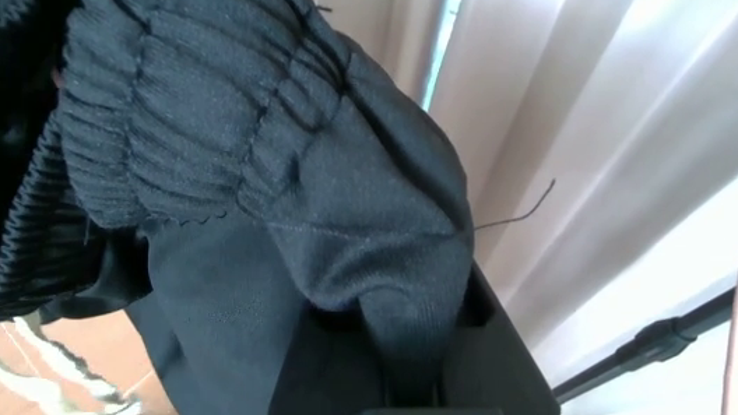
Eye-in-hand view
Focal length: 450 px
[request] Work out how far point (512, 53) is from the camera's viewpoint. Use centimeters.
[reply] 63 cm.
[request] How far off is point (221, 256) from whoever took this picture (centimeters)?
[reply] I'd say 15 cm.
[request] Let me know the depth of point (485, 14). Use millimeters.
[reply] Close to 591 mm.
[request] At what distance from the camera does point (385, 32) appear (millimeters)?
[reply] It's 782 mm away.
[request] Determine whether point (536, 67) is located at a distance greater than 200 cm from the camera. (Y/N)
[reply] N
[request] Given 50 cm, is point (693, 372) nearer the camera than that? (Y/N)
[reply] N
